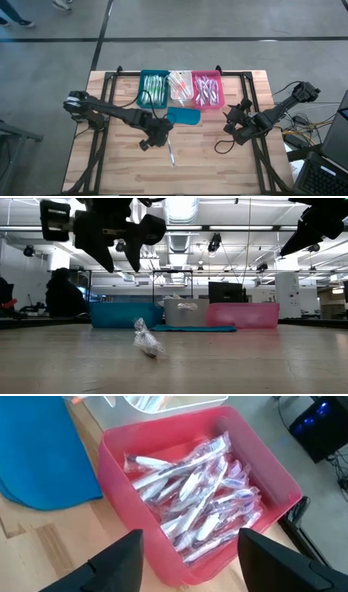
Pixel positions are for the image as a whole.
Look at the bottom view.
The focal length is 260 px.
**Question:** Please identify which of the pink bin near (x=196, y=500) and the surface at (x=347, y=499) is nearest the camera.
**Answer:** The pink bin near (x=196, y=500).

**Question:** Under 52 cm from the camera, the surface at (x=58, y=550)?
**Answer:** Yes.

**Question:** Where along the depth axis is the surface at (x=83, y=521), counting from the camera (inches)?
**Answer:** 11.0 in.

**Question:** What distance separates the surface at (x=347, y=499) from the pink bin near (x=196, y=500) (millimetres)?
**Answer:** 2670 mm.

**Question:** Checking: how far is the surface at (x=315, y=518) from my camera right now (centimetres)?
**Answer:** 205.1 cm.

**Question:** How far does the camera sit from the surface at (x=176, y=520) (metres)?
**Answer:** 0.304 m.

